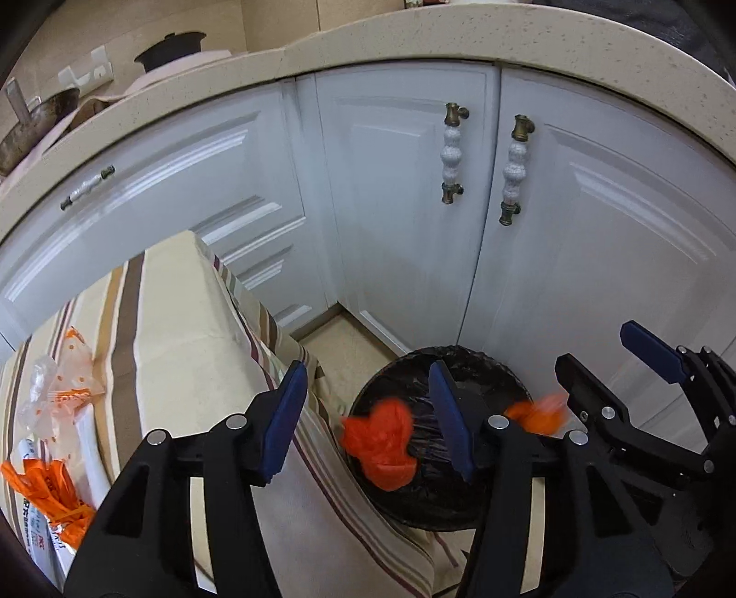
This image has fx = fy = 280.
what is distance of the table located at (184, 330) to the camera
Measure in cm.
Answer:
18.2 centimetres.
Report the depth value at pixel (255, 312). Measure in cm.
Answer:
41.6 centimetres.
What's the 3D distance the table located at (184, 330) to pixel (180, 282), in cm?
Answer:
7.2 centimetres.
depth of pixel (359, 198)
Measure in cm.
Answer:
48.7 centimetres.
